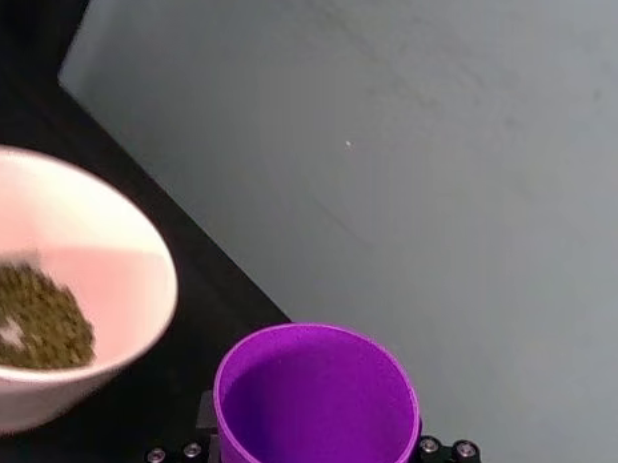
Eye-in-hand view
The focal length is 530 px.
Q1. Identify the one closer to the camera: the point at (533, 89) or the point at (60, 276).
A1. the point at (60, 276)

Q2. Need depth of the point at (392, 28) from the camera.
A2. approx. 617 millimeters

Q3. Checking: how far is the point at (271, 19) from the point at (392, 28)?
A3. approx. 164 millimeters

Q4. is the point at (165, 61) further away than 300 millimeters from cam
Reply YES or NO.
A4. YES

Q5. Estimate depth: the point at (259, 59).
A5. approx. 699 millimeters

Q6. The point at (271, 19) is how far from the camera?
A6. approx. 677 millimeters

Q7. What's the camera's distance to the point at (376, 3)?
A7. approx. 618 millimeters

